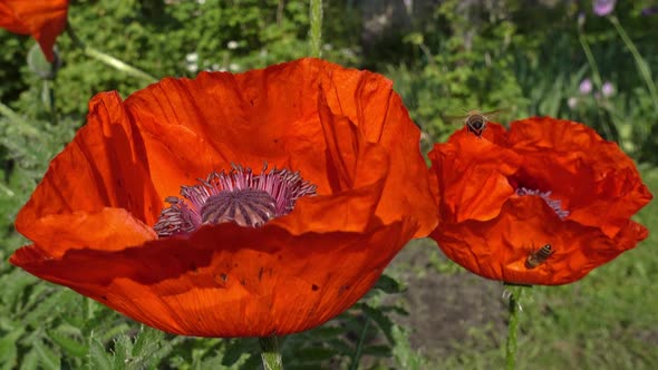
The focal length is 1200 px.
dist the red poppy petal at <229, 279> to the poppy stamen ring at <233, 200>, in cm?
around 7 centimetres
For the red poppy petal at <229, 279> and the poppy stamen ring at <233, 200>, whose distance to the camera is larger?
the poppy stamen ring
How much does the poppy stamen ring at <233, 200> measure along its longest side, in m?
around 0.06 metres
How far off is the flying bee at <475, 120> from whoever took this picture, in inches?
around 18 inches
